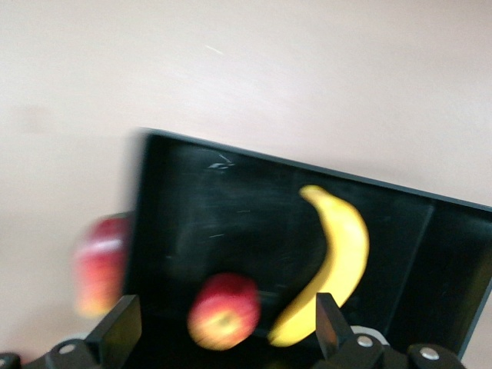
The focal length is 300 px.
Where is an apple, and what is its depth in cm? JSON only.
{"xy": [224, 313], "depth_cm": 30.6}
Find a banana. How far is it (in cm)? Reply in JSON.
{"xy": [331, 262], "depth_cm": 33.6}
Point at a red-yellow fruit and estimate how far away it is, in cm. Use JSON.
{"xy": [99, 264], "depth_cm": 31.1}
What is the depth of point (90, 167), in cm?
34.3
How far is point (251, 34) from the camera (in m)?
0.31
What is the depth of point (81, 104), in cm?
32.9
